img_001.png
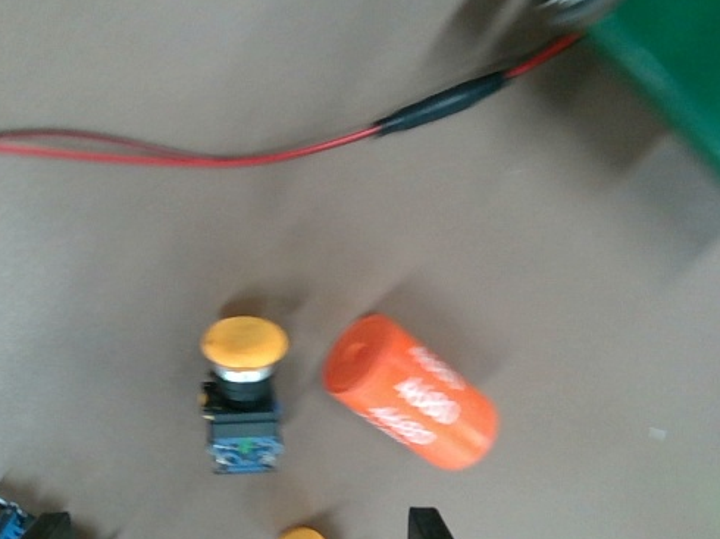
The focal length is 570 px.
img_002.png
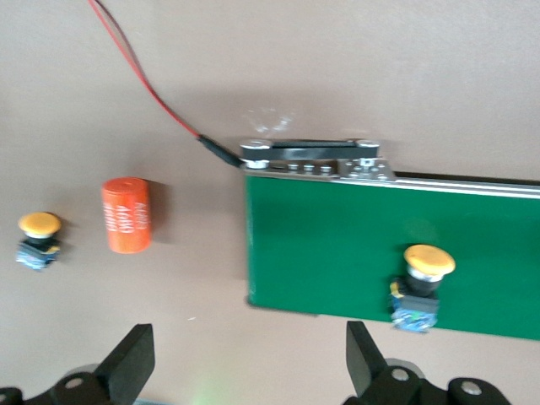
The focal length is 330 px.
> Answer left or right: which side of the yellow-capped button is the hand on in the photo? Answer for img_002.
left
